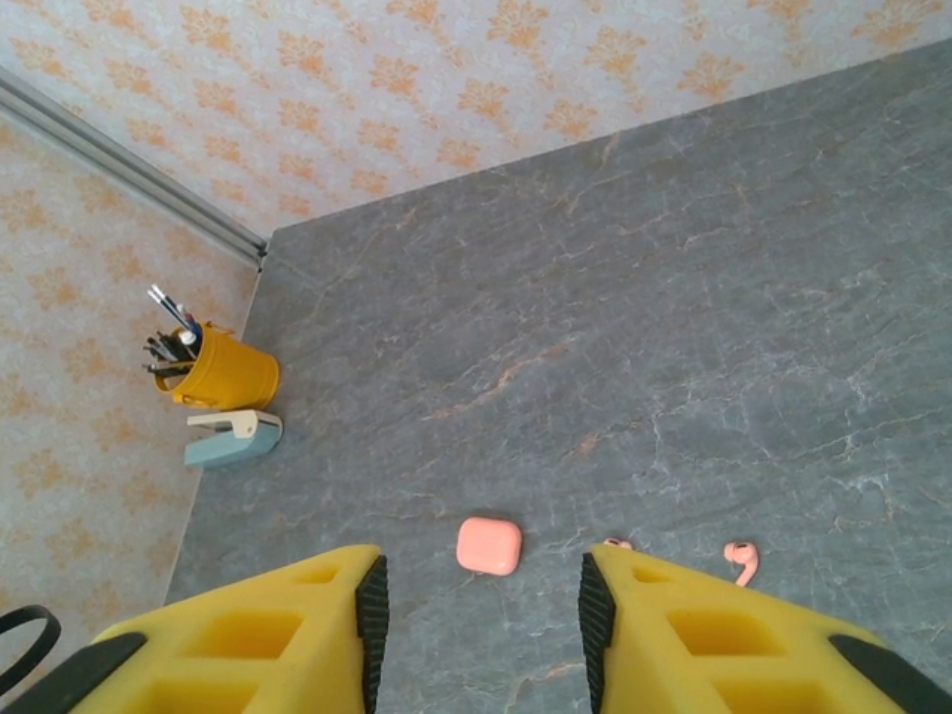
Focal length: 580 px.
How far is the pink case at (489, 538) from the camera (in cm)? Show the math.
Physical size ≈ 4.3 cm
Edges: (484, 571), (492, 520)
Size in the image = √((492 - 484)² + (571 - 520)²) = 52 px
Depth = focal length × physical size / size in the image = 580 × 4.3 / 52 = 48.0 cm
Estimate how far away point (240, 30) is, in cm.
57.1
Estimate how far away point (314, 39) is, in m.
0.570
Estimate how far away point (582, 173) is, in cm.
62.9
